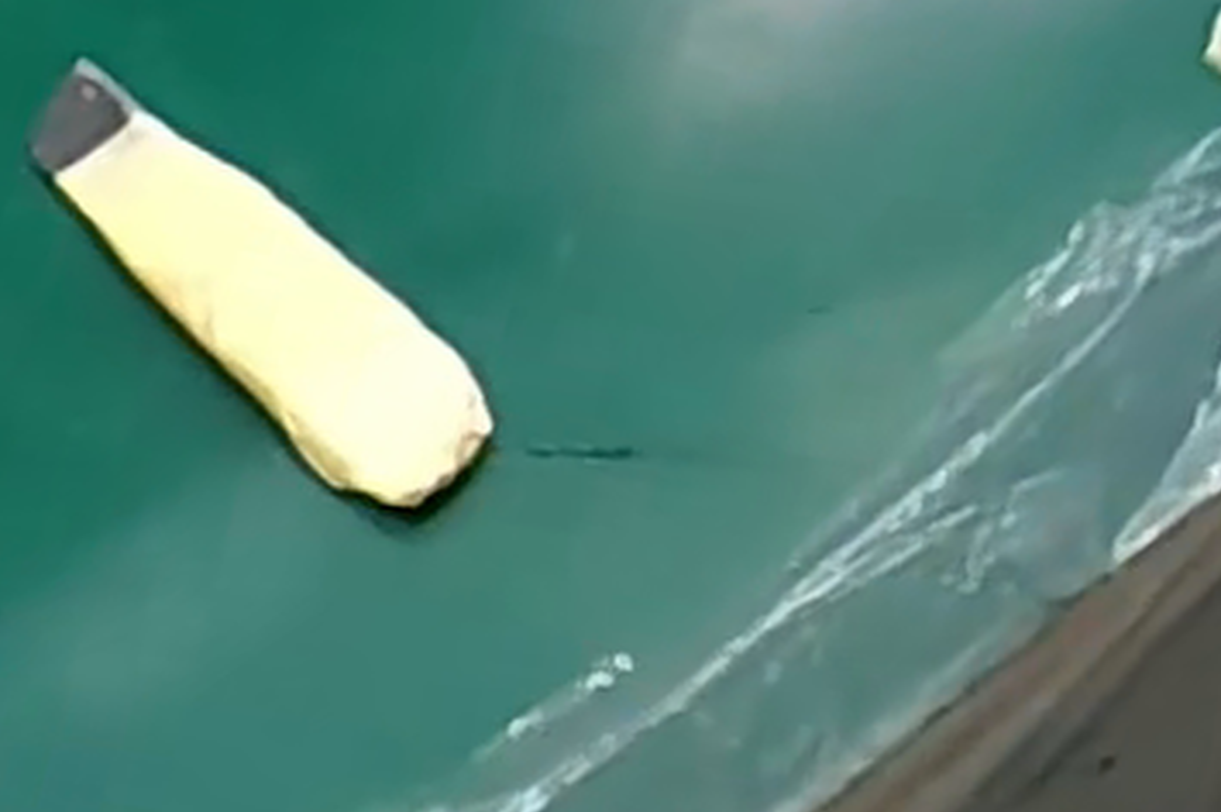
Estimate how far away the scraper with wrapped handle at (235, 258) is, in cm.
30.0
